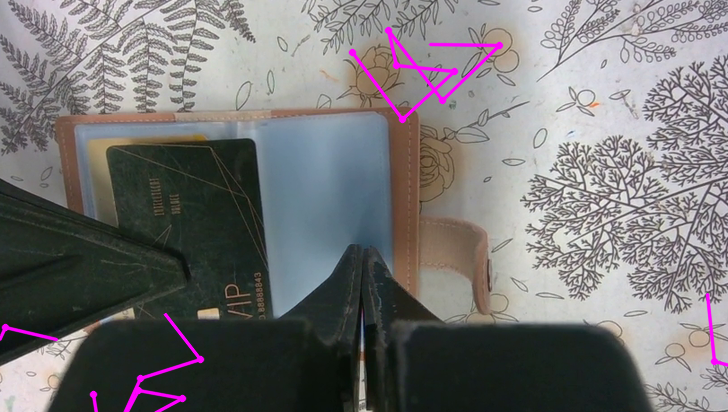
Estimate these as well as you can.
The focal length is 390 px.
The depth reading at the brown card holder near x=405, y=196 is 5.9 inches.
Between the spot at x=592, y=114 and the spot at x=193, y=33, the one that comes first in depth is the spot at x=592, y=114.
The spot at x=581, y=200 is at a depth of 5.5 inches.
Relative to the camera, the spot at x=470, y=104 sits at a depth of 5.6 inches.
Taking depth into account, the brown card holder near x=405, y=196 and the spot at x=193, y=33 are 4.3 inches apart.
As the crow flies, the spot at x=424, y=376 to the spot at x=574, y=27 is 5.7 inches.
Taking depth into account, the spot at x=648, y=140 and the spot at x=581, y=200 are 1.2 inches apart.
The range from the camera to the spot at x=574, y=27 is 5.2 inches.
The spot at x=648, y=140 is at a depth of 5.3 inches.
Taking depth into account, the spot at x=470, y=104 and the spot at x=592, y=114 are 1.7 inches apart.
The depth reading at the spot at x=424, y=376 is 1.2 inches.
